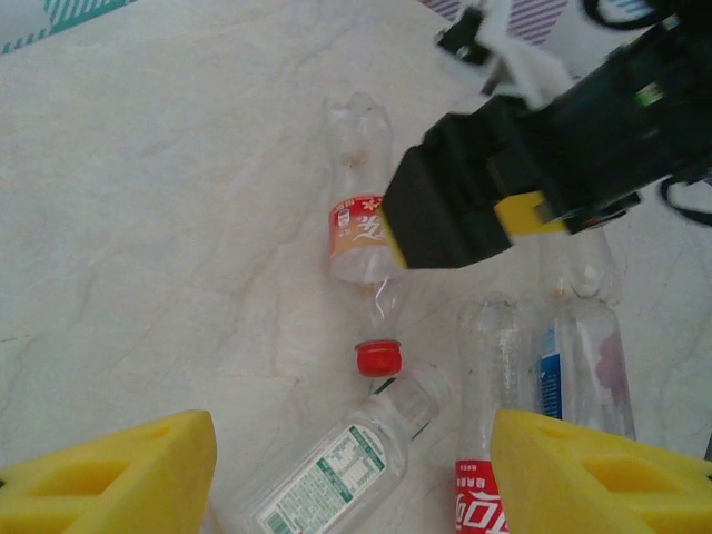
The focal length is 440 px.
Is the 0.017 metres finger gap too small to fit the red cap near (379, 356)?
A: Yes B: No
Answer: A: Yes
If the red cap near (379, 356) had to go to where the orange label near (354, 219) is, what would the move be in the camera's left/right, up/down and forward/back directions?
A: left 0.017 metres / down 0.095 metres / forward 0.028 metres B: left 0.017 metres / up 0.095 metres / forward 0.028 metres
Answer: B: left 0.017 metres / up 0.095 metres / forward 0.028 metres
